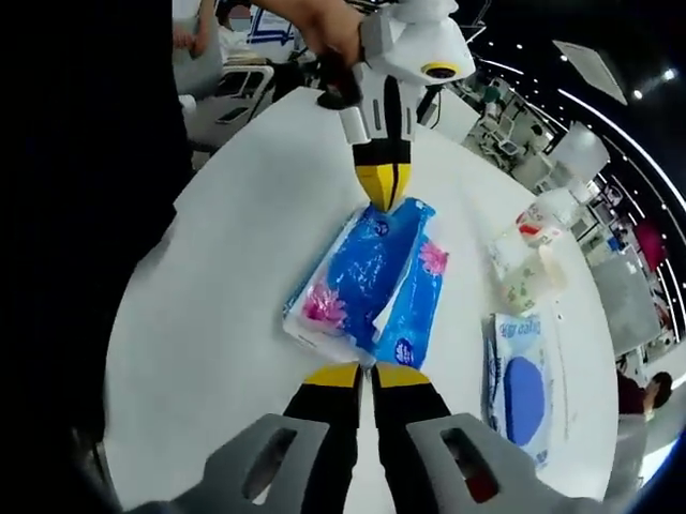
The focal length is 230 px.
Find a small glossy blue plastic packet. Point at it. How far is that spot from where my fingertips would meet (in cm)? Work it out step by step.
Where the fingertips would meet: at (379, 354), depth ≈ 12.8 cm
Small glossy blue plastic packet: at (366, 305), depth ≈ 16.3 cm
Forward = object depth − fingertip depth = 16.3 − 12.8 = 3.5 cm
Right of the fingertips ≈ -0.8 cm
Down from the fingertips ≈ -2.4 cm
Distance = √(forward² + right² + down²) = √(3.5² + (-0.8)² + (-2.4)²) = 4.3 cm
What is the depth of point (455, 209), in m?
0.343
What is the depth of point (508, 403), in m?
0.172
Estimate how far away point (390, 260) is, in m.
0.178
